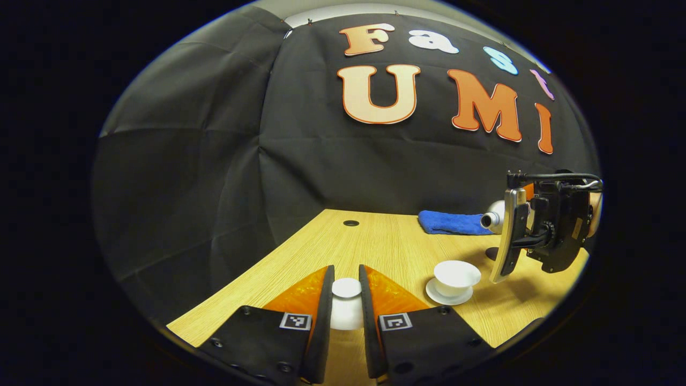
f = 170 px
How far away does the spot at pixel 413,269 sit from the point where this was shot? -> Somewhere near 31.2 cm.
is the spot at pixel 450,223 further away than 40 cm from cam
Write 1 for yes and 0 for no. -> 1
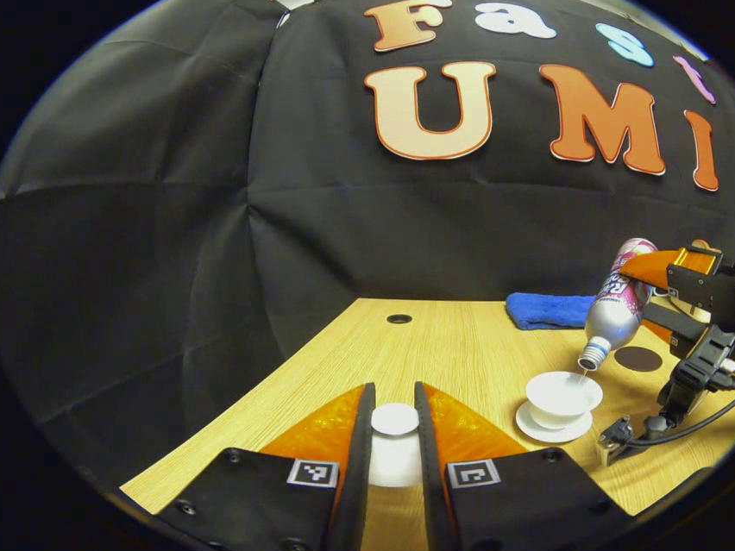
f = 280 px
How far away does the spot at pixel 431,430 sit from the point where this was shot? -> Somewhere near 9.4 cm.
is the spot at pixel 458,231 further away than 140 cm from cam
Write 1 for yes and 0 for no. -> 0
